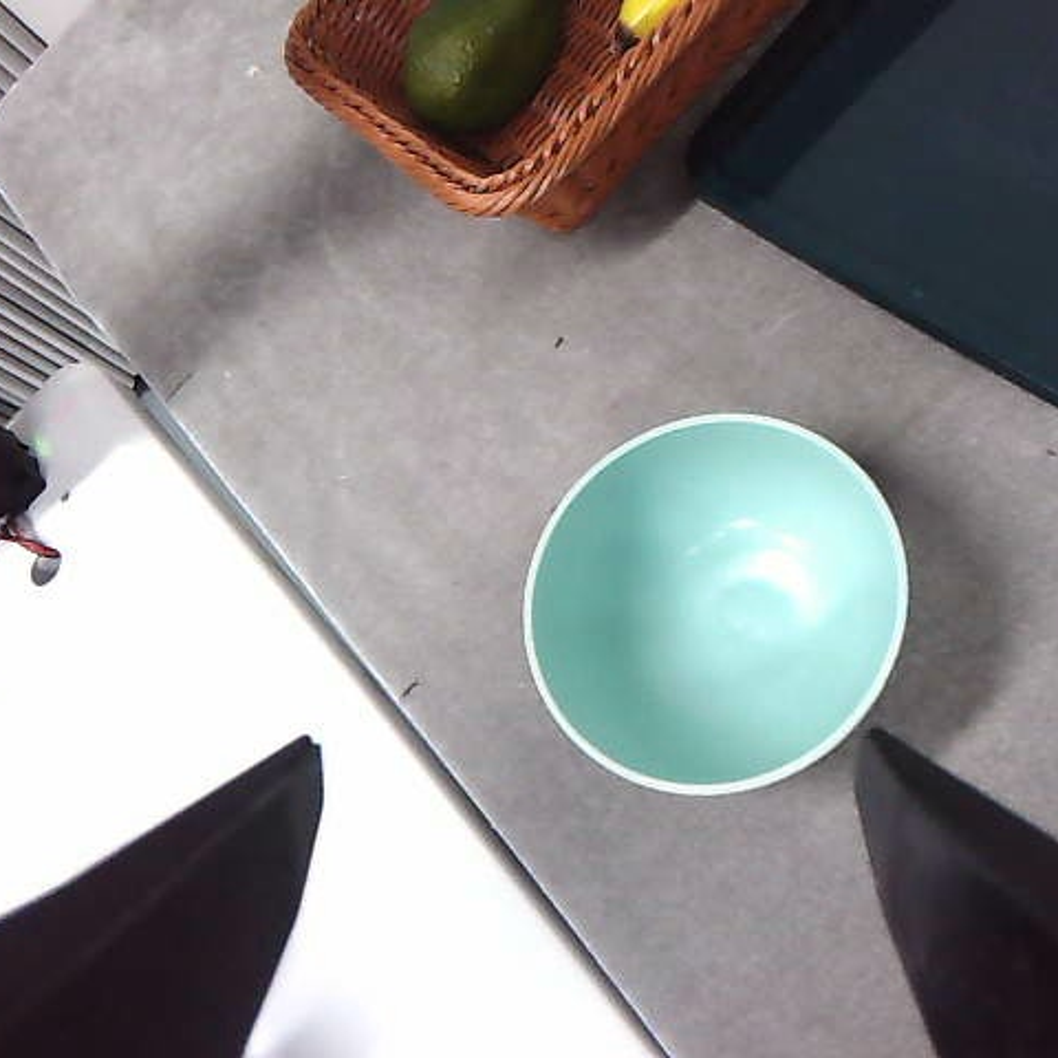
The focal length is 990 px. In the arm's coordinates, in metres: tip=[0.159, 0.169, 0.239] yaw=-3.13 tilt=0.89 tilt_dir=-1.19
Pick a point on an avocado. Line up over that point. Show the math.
Avocado: pixel (479, 54)
Spot straight below the gripper: (877, 906)
Error right in the image ≈ -0.124 m
Error up in the image ≈ 0.355 m
Image right, in the arm's axes = (cos(yaw), sin(yaw)) = (cos(-3.13), sin(-3.13)) = (-1.000, -0.012)
Image up, in the arm's axes = (-sin(yaw), cos(yaw)) = (0.012, -1.000)
Move = error right × image right + error up × image up = -0.124 × (-1.000, -0.012) + 0.355 × (0.012, -1.000) = (0.128, -0.354) m
Goal = tip + move = (0.159, 0.169) + (0.128, -0.354) = (0.287, -0.185) m
Length of the move = √(0.128² + (-0.354)²) = 0.376 m
Lined up before the move (within 0.02 m)? 0.376 ≥ 0.02, so no
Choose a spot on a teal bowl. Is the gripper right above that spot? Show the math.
Teal bowl: pixel (719, 602)
Spot straight below the gripper: (877, 906)
Error right in the image ≈ -0.042 m
Error up in the image ≈ 0.101 m
Image right, in the arm's axes = (cos(yaw), sin(yaw)) = (cos(-3.13), sin(-3.13)) = (-1.000, -0.012)
Image up, in the arm's axes = (-sin(yaw), cos(yaw)) = (0.012, -1.000)
Move = error right × image right + error up × image up = -0.042 × (-1.000, -0.012) + 0.101 × (0.012, -1.000) = (0.043, -0.100) m
Goal = tip + move = (0.159, 0.169) + (0.043, -0.100) = (0.202, 0.069) m
Length of the move = √(0.043² + (-0.100)²) = 0.109 m
Lined up (within 0.02 m)? 0.109 ≥ 0.02, so no
